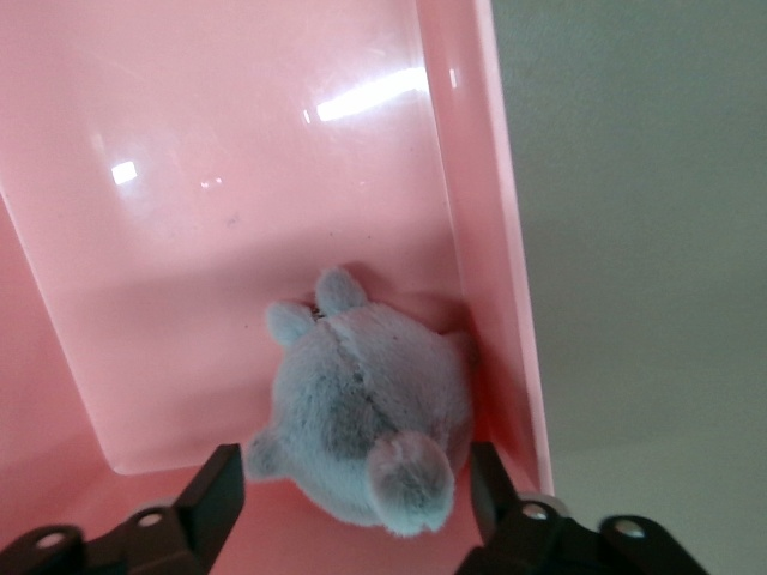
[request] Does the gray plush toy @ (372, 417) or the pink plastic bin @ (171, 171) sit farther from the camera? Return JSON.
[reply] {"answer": "pink plastic bin"}
